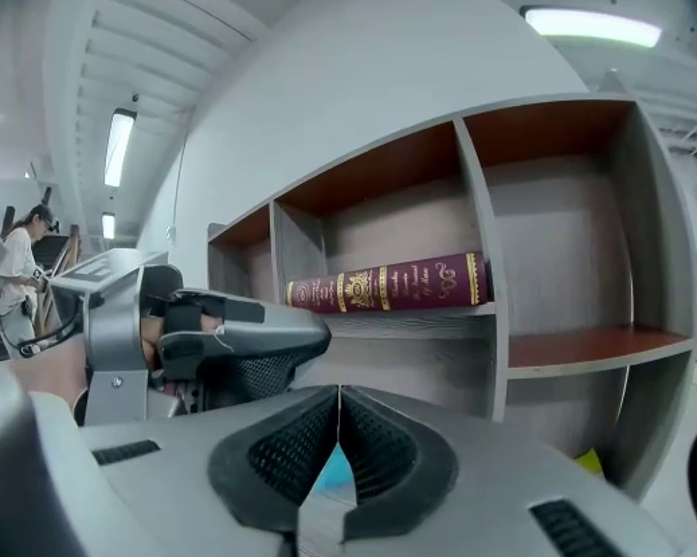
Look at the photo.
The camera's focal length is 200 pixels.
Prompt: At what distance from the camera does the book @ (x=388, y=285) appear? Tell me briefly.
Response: Approximately 0.182 m.

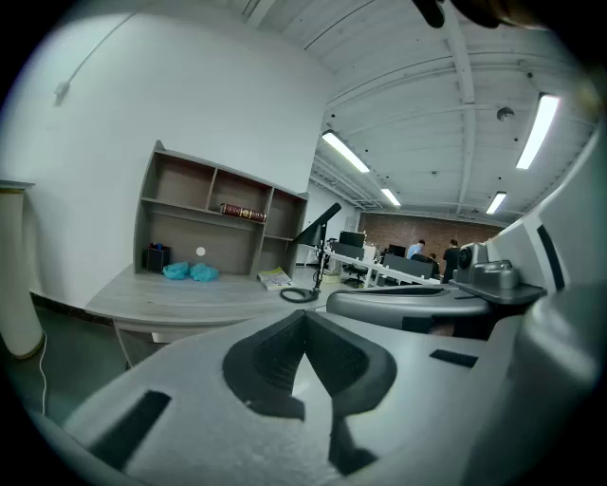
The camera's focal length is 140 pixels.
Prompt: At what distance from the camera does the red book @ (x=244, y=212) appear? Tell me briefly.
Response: Approximately 0.641 m.

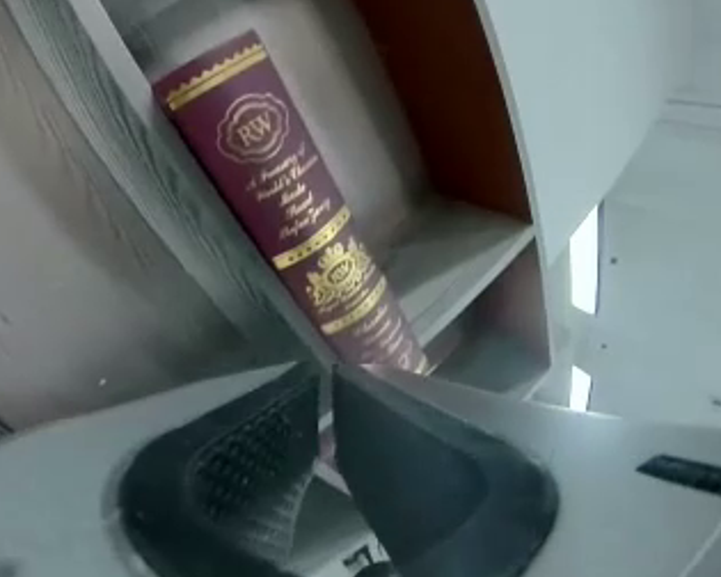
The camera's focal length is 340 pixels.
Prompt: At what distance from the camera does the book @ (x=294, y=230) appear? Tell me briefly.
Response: Approximately 0.137 m.

